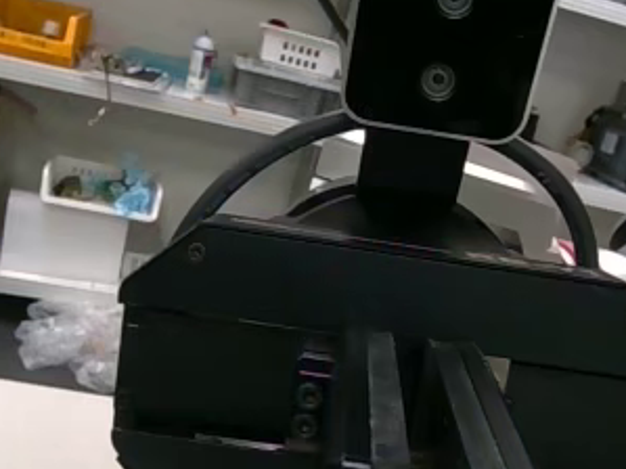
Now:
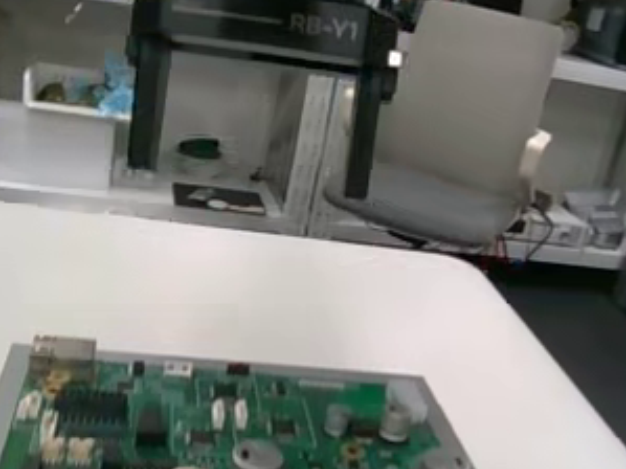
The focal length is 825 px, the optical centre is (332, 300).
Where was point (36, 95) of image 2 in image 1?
[53, 189]
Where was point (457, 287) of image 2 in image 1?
out of view
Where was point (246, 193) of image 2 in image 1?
hidden
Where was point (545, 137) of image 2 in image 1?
hidden
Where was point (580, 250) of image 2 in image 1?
hidden
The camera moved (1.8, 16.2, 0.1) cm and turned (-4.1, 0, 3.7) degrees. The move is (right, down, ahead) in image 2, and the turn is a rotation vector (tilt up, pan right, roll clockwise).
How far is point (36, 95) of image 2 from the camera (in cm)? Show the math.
Same point in image 1: (53, 189)
Lens distortion: small
With the camera's turn undone = (53, 189) rotated by (4.1, 0, -3.7) degrees = (41, 147)
Parallax in y = 147 - 95 = 52 px
Pixels from centre = 147 - 300 = -153 px
Depth = (focal length * move down - pixels from centre * move ahead) / parallax = (825 * 16.2 - (-153) * 0.1) / 52 = (13365 - (-15.3)) / 52 = 13380.3 / 52 = 257.3 cm
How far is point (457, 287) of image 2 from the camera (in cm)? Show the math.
Same point in image 1: out of view, so can't triangulate
Depth by eye: about 97.6 cm
